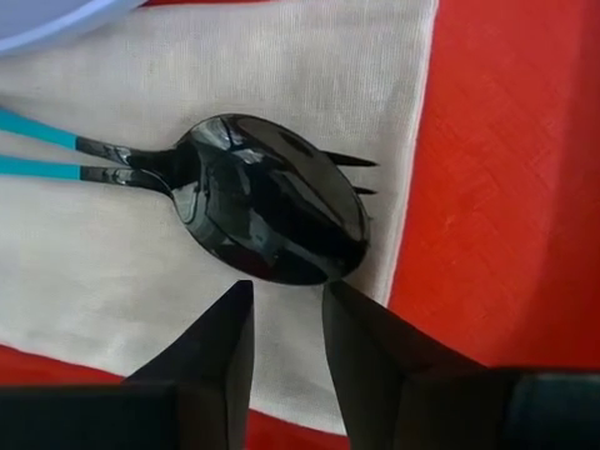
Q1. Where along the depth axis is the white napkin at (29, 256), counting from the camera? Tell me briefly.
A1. Approximately 14.2 cm.

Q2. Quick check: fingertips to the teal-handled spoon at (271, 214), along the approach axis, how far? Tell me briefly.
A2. Looks like 0.8 cm.

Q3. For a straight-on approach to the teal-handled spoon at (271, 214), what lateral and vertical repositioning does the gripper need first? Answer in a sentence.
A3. Move 0.4 cm to the left and 2.0 cm up to align with the teal-handled spoon at (271, 214).

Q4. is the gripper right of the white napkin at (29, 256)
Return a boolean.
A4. true

